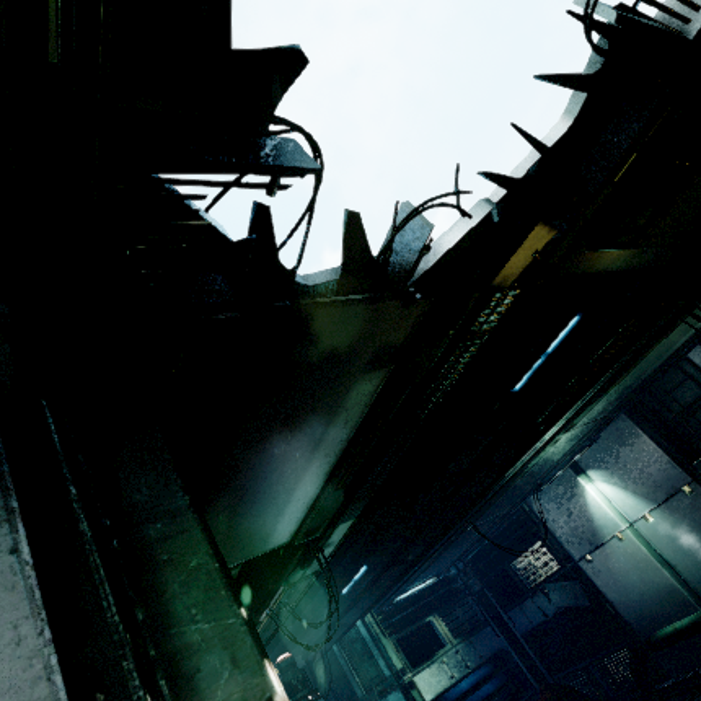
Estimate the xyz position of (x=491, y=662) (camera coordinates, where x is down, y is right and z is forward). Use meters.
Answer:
(8.09, 3.62, 13.23)

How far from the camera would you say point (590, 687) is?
39.8ft

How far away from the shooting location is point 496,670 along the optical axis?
43.0ft

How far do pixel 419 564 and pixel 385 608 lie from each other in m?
2.61

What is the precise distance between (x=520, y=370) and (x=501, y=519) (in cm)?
694

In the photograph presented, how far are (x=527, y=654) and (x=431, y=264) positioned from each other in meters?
13.3

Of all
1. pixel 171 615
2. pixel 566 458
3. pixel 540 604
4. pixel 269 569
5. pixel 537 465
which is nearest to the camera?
pixel 171 615

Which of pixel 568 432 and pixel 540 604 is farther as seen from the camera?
pixel 540 604

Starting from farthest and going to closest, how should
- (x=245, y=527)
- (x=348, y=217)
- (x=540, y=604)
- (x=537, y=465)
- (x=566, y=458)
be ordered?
1. (x=540, y=604)
2. (x=566, y=458)
3. (x=537, y=465)
4. (x=245, y=527)
5. (x=348, y=217)

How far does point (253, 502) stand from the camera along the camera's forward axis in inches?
175

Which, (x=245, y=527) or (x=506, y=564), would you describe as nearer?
(x=245, y=527)

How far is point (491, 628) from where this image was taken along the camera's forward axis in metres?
13.8

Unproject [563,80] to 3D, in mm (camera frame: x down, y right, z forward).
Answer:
(-1452, 1142, 3033)

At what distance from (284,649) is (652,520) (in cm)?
925

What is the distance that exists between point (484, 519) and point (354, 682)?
6.12 metres

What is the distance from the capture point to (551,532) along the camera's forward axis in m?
12.4

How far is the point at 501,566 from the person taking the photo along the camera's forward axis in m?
14.0

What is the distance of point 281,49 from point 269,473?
3064 mm

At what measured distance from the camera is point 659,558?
10663 mm

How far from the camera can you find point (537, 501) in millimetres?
12652

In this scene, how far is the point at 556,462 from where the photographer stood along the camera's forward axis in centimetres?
1119

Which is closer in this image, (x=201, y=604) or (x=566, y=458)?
(x=201, y=604)

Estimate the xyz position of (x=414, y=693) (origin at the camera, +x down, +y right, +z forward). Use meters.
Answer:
(8.04, 1.49, 11.80)
